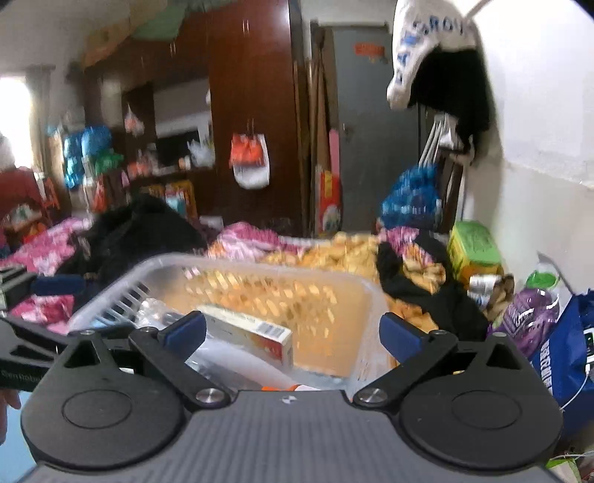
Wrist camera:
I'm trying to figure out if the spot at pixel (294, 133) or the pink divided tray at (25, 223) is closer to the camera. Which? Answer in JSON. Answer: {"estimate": null}
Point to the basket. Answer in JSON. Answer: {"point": [260, 266]}
